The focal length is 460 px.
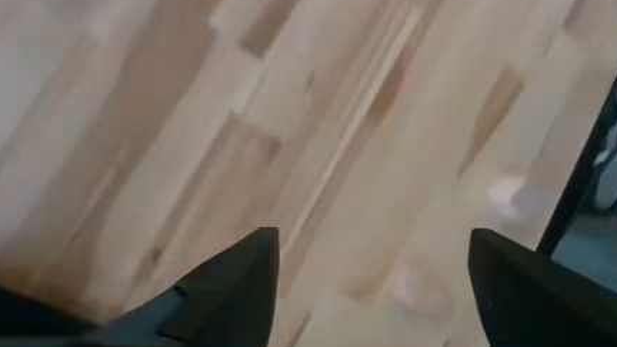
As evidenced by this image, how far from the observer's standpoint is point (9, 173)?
27.6 centimetres

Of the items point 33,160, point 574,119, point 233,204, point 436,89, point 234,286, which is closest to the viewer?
point 234,286

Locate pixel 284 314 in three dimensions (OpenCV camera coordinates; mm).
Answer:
(-17, 105, 345)

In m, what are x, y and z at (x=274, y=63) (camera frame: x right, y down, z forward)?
(-0.023, -0.078, 0.330)

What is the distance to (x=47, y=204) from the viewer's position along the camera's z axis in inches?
11.18

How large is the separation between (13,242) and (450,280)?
325 millimetres

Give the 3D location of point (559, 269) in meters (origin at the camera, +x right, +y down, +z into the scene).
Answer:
(0.047, 0.018, 0.082)

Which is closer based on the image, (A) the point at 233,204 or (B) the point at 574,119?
(A) the point at 233,204

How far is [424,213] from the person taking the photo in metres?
0.386

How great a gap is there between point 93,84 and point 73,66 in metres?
0.015

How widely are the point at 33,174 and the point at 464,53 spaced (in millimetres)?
333

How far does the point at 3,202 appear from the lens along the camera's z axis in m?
0.276

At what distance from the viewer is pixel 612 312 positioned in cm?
6.5

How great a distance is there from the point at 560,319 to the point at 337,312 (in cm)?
30.4

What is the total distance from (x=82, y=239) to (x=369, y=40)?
24.3cm

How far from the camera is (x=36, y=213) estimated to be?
0.926ft

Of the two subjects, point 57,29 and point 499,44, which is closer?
point 57,29

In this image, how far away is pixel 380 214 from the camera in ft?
1.215

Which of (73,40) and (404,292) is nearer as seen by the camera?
(73,40)

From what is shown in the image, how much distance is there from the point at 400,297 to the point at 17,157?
0.289 m

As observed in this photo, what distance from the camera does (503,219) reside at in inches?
16.54

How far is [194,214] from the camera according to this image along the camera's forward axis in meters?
0.316

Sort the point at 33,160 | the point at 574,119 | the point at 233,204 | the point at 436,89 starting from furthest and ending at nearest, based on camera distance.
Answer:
1. the point at 574,119
2. the point at 436,89
3. the point at 233,204
4. the point at 33,160
